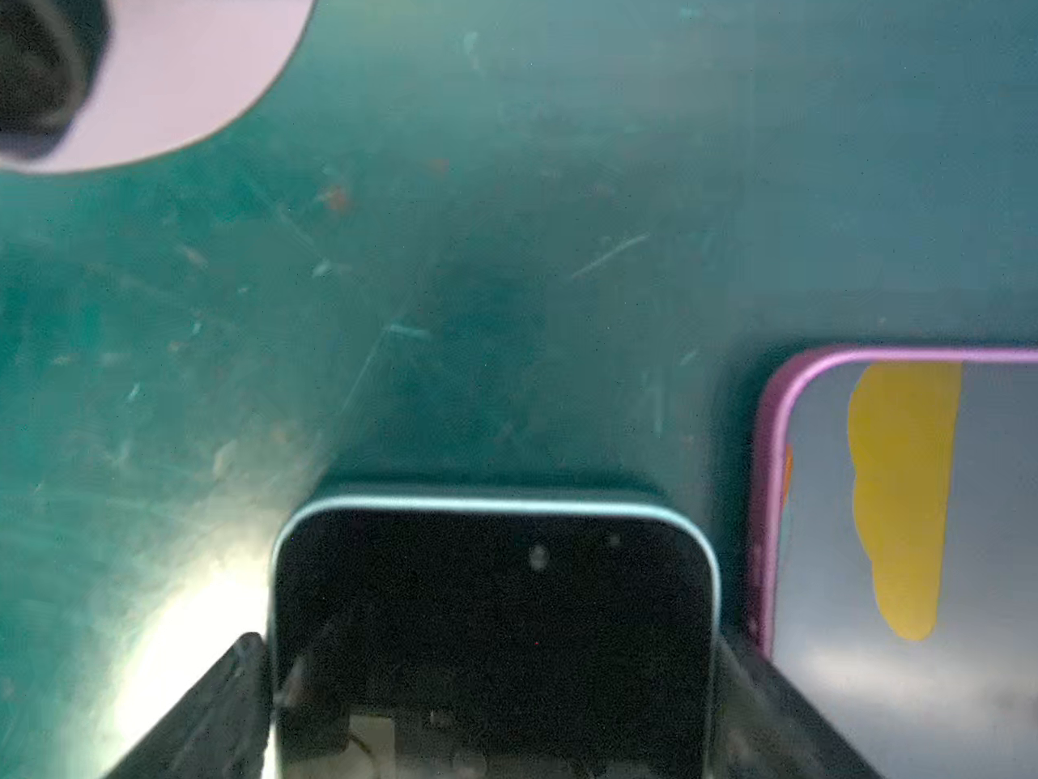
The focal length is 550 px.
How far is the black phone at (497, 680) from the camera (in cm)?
8.7
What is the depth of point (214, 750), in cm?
7.9
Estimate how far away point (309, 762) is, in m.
0.088
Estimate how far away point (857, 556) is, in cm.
9.0
